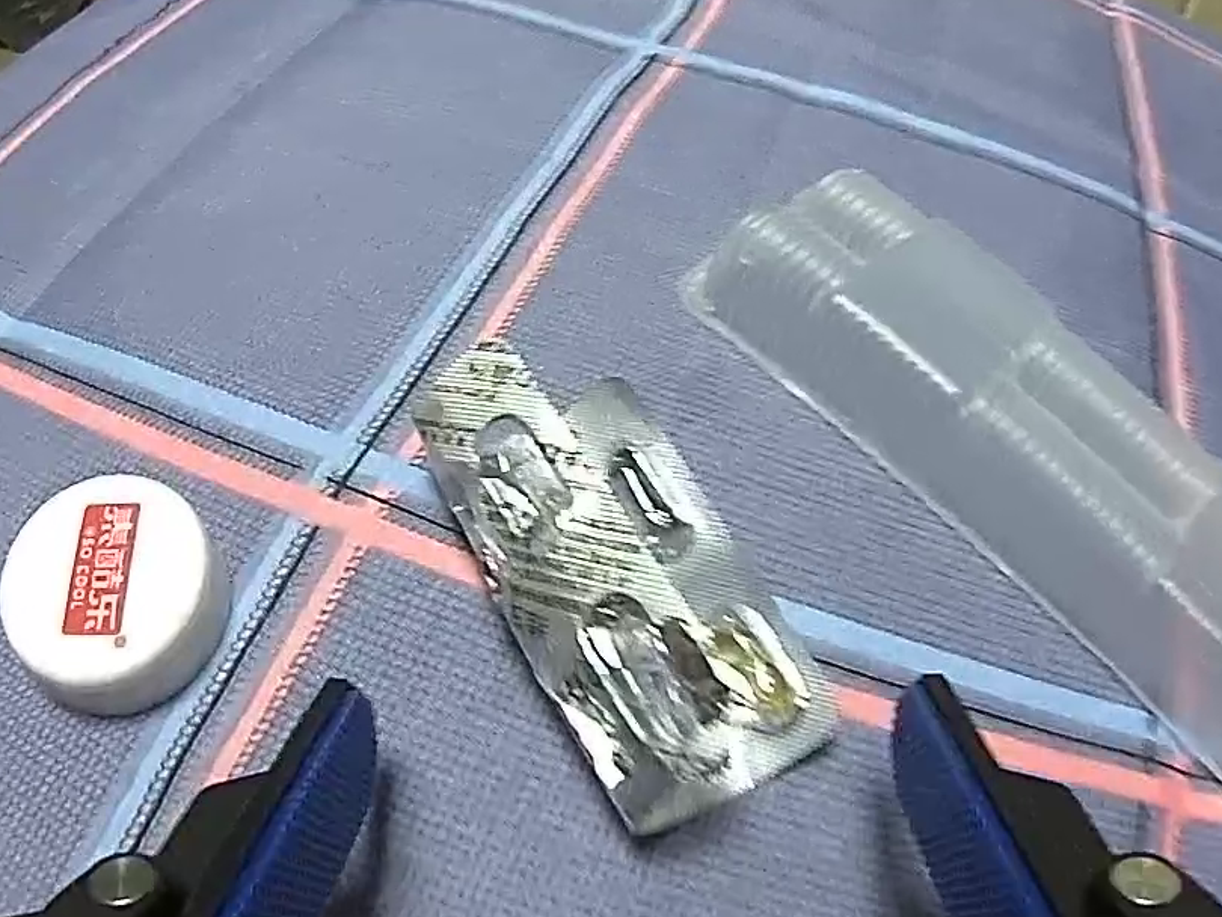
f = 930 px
What's the distance to the foil packet at <640, 617> from the camera position, in centimeters? Digits only.
Answer:
12.0
Range to the white round cap at <112, 588>, in centimeters? Digits only.
Answer:
12.7
Figure out the length of the foil packet at <640, 617>. In centimeters, please. Digits only.
Answer:
7.7
Give an estimate of the distance between the foil packet at <640, 617> and the white round cap at <112, 588>. In centimeters, please. Digits only.
Answer:
8.2
